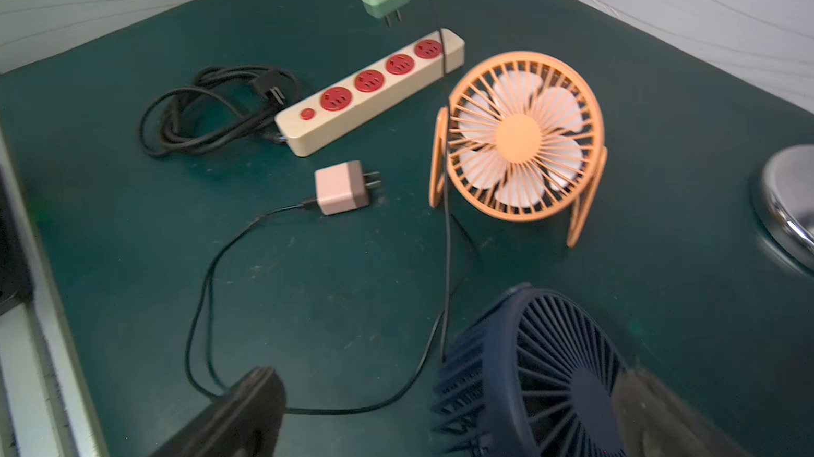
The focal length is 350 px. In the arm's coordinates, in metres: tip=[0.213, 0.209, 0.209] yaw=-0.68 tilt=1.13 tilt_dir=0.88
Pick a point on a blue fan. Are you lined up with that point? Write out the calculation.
Blue fan: at (534, 365)
Spot straight below the gripper: (436, 450)
Error right in the picture ≈ 0.048 m
Error up in the picture ≈ 0.026 m
Picture right, in the arm's axes = (cos(yaw), sin(yaw)) = (cos(-0.68), sin(-0.68)) = (0.778, -0.629)
Picture up, in the arm's axes = (-sin(yaw), cos(yaw)) = (0.629, 0.778)
Move = error right * picture right + error up * picture up = 0.048 * (0.778, -0.629) + 0.026 * (0.629, 0.778) = (0.054, -0.010) m
New position = tip + move = (0.213, 0.209) + (0.054, -0.010) = (0.267, 0.199) m
Length of the move = sqrt(0.054^2 + (-0.010)^2) = 0.055 m
Lined up (within 0.02 m)? 0.055 >= 0.02, so no
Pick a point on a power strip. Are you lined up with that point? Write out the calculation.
Power strip: at (322, 118)
Spot straight below the gripper: (436, 450)
Error right in the picture ≈ -0.131 m
Error up in the picture ≈ 0.284 m
Picture right, in the arm's axes = (cos(yaw), sin(yaw)) = (cos(-0.68), sin(-0.68)) = (0.778, -0.629)
Picture up, in the arm's axes = (-sin(yaw), cos(yaw)) = (0.629, 0.778)
Move = error right * picture right + error up * picture up = -0.131 * (0.778, -0.629) + 0.284 * (0.629, 0.778) = (0.077, 0.303) m
New position = tip + move = (0.213, 0.209) + (0.077, 0.303) = (0.290, 0.512) m
Length of the move = sqrt(0.077^2 + 0.303^2) = 0.313 m
Lined up (within 0.02 m)? 0.313 >= 0.02, so no
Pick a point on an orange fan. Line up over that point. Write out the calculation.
Orange fan: at (520, 133)
Spot straight below the gripper: (436, 450)
Error right in the picture ≈ 0.069 m
Error up in the picture ≈ 0.204 m
Picture right, in the arm's axes = (cos(yaw), sin(yaw)) = (cos(-0.68), sin(-0.68)) = (0.778, -0.629)
Picture up, in the arm's axes = (-sin(yaw), cos(yaw)) = (0.629, 0.778)
Move = error right * picture right + error up * picture up = 0.069 * (0.778, -0.629) + 0.204 * (0.629, 0.778) = (0.182, 0.115) m
New position = tip + move = (0.213, 0.209) + (0.182, 0.115) = (0.395, 0.324) m
Length of the move = sqrt(0.182^2 + 0.115^2) = 0.215 m
Lined up before moving (within 0.02 m)? 0.215 >= 0.02, so no
